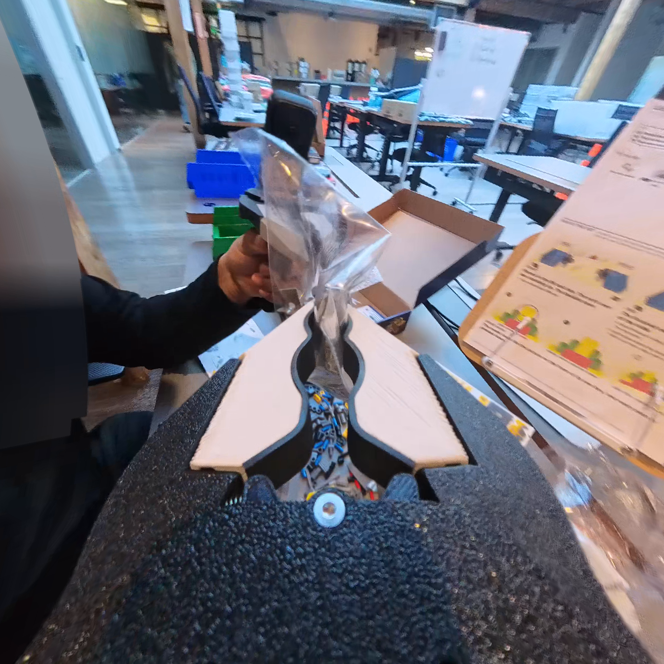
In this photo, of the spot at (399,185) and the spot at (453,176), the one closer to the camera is the spot at (399,185).
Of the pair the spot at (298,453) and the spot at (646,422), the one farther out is the spot at (646,422).
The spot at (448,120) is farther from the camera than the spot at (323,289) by 2667 millimeters.
